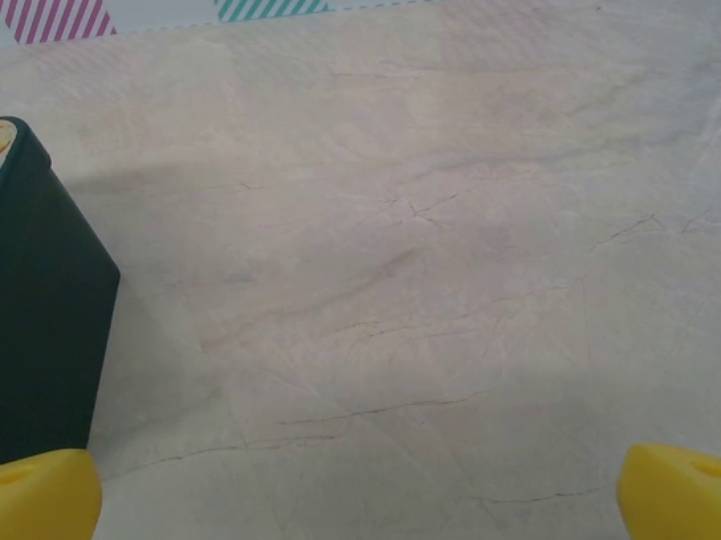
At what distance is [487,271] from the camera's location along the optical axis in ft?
0.70

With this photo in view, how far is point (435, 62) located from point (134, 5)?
0.827ft

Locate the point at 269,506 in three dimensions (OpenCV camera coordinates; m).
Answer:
(-0.028, 0.073, 0.159)

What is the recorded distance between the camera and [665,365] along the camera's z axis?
17.8cm

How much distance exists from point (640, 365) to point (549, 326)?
0.03 m

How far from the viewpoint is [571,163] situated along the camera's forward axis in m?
0.25

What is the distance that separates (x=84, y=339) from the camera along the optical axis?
18.8 centimetres

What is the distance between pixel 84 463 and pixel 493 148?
0.752ft

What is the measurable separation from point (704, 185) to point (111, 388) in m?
0.26

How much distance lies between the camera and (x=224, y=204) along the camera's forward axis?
254 mm

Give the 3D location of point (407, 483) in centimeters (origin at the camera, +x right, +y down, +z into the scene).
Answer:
(1.5, 6.6, 16.0)

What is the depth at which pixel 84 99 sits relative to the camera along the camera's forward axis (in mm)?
337

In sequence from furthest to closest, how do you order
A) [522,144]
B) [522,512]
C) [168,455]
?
[522,144], [168,455], [522,512]

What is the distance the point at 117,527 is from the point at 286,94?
247 millimetres

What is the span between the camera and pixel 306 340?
198 mm

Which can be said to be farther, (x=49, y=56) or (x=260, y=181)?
(x=49, y=56)

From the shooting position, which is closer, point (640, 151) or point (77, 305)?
point (77, 305)

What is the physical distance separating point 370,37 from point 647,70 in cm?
17.1

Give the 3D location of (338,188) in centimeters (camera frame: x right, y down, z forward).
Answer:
(-1.1, -4.0, 25.5)

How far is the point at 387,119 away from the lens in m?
0.29

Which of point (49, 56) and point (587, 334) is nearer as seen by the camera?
point (587, 334)

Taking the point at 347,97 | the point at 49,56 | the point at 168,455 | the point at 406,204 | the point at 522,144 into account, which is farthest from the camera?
the point at 49,56

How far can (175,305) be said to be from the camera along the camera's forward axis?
0.21 meters
